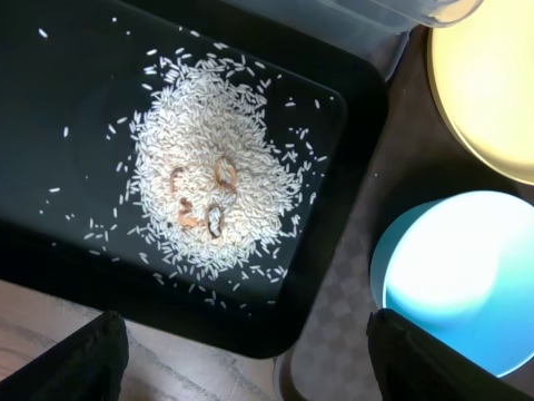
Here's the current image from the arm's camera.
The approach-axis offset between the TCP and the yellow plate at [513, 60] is 19.7 cm.
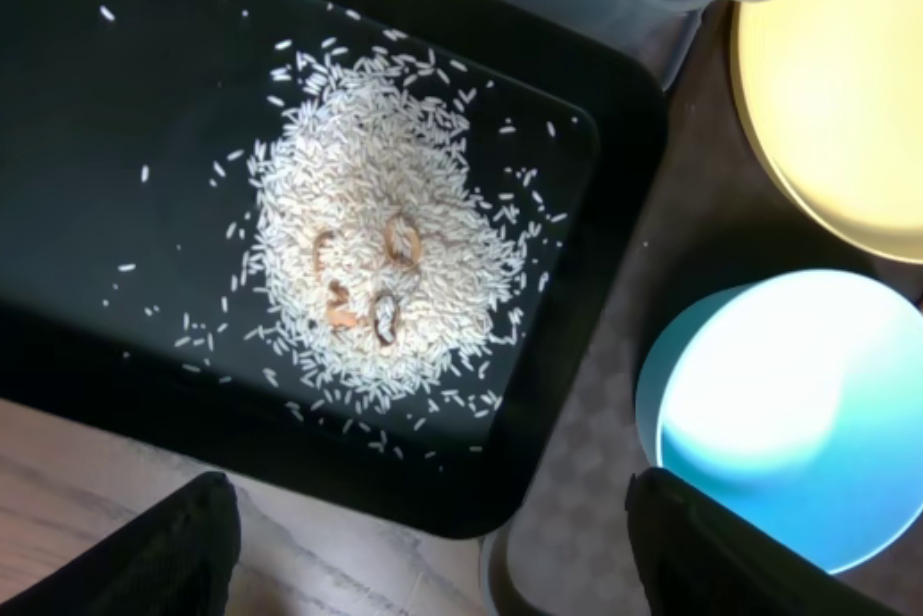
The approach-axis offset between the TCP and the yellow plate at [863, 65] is 19.4 cm.
